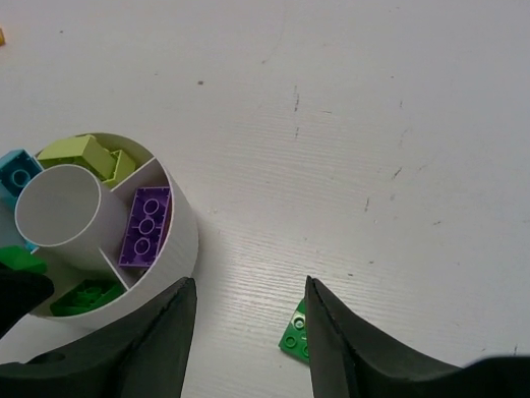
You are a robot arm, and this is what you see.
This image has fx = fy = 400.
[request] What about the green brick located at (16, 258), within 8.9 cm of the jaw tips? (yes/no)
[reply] no
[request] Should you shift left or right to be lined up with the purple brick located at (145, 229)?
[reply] left
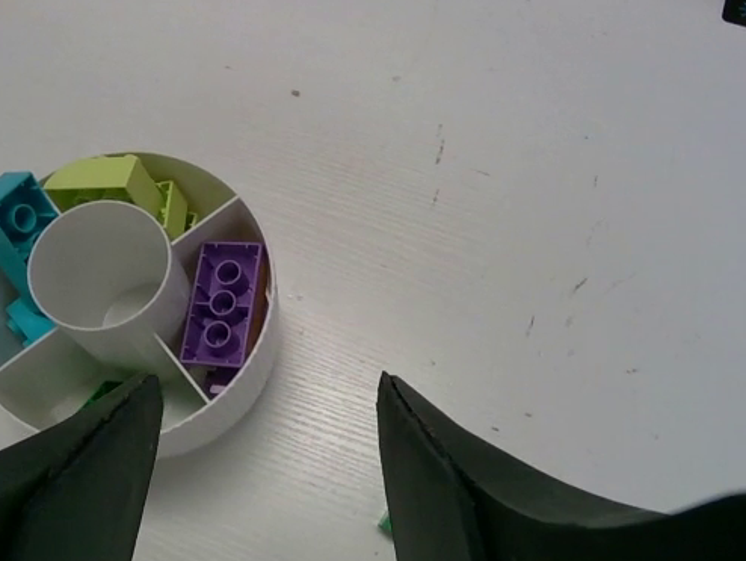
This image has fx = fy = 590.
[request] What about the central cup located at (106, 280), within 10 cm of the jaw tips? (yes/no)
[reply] no
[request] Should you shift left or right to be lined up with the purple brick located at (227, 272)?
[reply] left
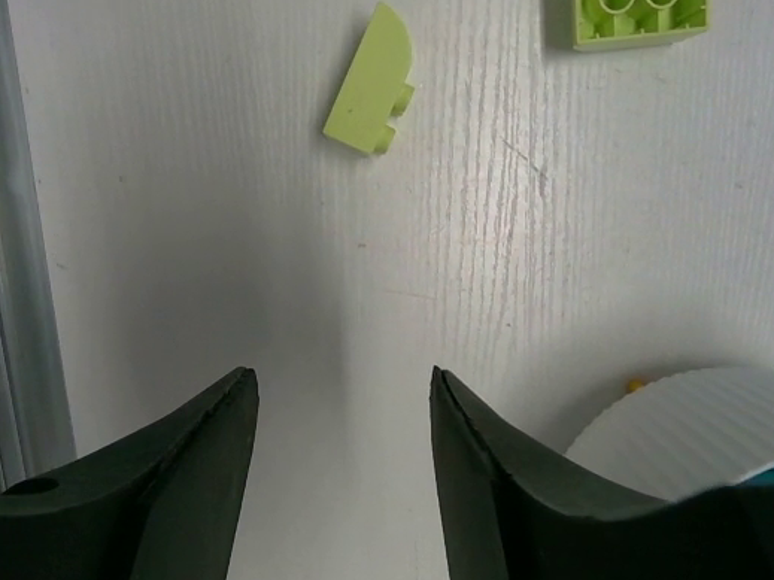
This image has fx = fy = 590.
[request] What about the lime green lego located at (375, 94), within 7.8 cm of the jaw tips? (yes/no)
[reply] no
